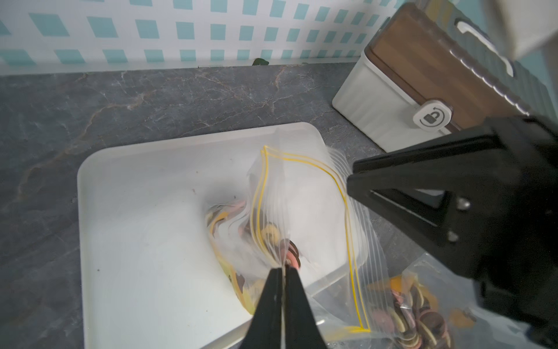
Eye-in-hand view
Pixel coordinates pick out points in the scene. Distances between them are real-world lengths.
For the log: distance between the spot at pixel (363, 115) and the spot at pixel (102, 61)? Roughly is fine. ~51 cm
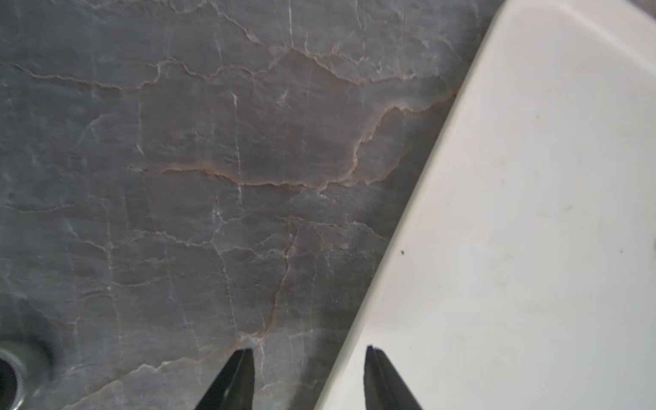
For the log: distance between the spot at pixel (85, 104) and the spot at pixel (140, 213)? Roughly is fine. ~5 cm
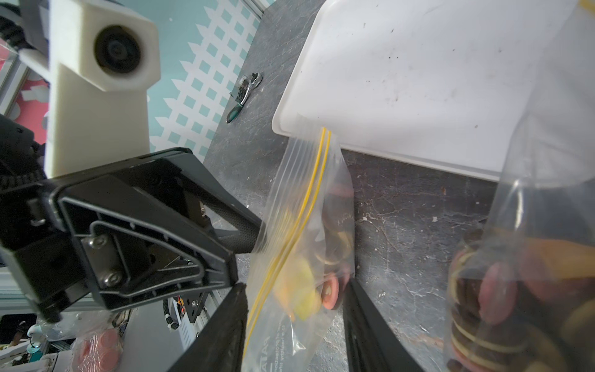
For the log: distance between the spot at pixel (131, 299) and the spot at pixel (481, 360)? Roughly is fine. ~19 cm
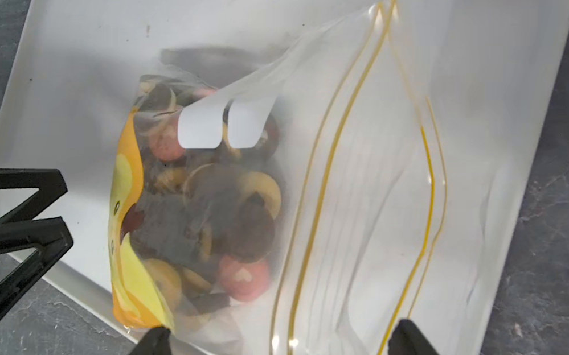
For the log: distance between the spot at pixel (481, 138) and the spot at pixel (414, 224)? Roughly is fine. ~5 cm
